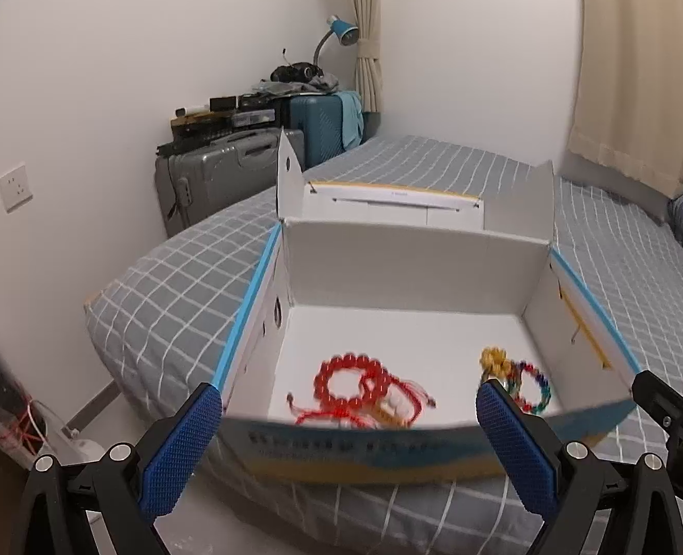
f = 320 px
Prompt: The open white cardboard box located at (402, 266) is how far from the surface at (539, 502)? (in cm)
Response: approximately 32.4cm

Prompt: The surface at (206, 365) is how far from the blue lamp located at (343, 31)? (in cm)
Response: approximately 136.6cm

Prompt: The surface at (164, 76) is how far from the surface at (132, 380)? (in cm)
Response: approximately 86.1cm

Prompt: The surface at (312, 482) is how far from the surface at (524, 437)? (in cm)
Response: approximately 21.8cm

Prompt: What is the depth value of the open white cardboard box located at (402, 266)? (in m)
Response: approximately 0.369m

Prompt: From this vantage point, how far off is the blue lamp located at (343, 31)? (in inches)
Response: approximately 41.3in

